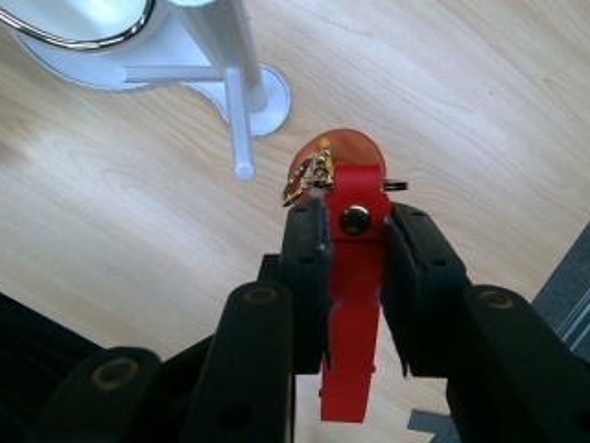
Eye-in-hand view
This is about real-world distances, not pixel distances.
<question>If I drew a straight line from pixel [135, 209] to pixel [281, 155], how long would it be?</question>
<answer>My estimate is 13.5 cm.</answer>
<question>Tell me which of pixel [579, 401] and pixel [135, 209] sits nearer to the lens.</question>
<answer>Pixel [579, 401], by the look of it.</answer>
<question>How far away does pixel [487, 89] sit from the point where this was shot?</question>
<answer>I'd say 34.8 cm.</answer>
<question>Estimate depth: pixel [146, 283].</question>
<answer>Approximately 36.9 cm.</answer>
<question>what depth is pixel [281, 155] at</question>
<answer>Estimated at 35.3 cm.</answer>
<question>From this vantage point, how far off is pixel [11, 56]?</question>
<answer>Its depth is about 33.8 cm.</answer>
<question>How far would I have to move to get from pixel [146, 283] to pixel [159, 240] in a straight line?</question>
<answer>roughly 4.1 cm</answer>
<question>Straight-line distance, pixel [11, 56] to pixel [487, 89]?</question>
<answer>It's about 40.2 cm.</answer>
